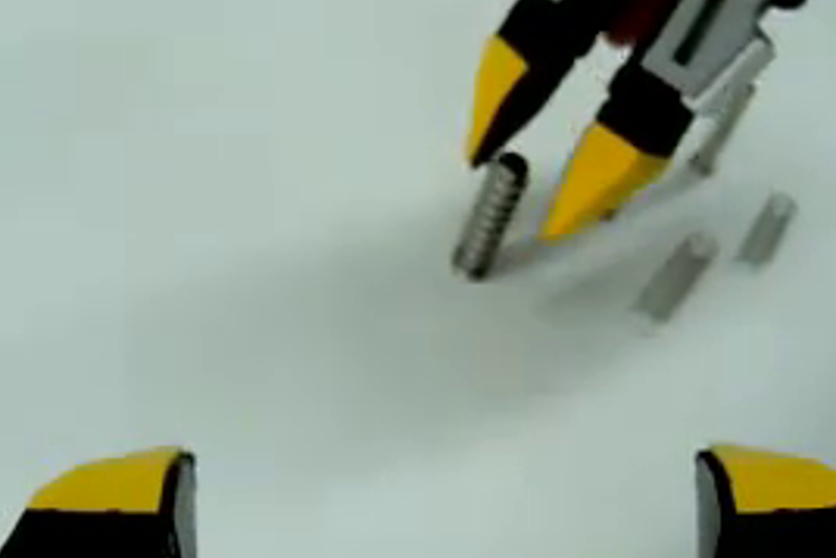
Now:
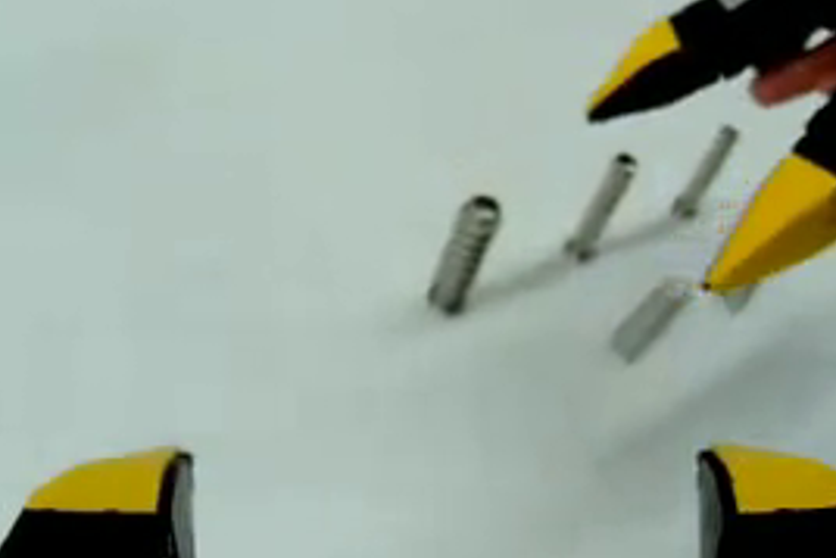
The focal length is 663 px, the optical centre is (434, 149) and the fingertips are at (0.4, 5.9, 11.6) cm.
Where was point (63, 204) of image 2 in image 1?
[58, 188]
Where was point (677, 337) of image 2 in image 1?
[703, 295]
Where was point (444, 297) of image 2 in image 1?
[470, 261]
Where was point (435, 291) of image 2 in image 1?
[459, 255]
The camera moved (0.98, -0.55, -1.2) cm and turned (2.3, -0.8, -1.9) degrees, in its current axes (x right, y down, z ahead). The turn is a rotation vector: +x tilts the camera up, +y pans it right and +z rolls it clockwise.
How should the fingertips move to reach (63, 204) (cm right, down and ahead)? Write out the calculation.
In image 1: (58, 188)
Lens distortion: too large to triangulate
Estimated depth: about 25.6 cm
Right of the camera: about -16.1 cm
Down from the camera: about 2.4 cm
Offset = (right, down, depth) - fingertips = (-16.1, 2.4, 25.6) - (0.4, 5.9, 11.6) = (-16.5, -3.5, 14.0) cm
Would the fingertips close on that exact spot? no
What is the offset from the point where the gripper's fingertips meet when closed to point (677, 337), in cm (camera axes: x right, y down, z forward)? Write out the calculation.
In image 1: (703, 295)
Lens distortion: noticeable, but triangulation still works here
Corrected for the turn = (703, 295) rotated by (-2.3, 0.8, 1.9) degrees = (711, 333)
Shift in x = 711 - 677 = 34 px
Pixels from centre = 711 - 434 = 277 px
Depth = (focal length * move right - pixels from centre * move ahead) / shift = (663 * 0.98 - 277 * (-1.2)) / 34 = (649.74 - (-332.4)) / 34 = 982.14 / 34 = 28.9 cm
Right of the camera: about 11.5 cm
Down from the camera: about 8.9 cm
Offset = (right, down, depth) - fingertips = (11.5, 8.9, 28.9) - (0.4, 5.9, 11.6) = (11.1, 3.0, 17.3) cm
Would the fingertips close on that exact spot? no
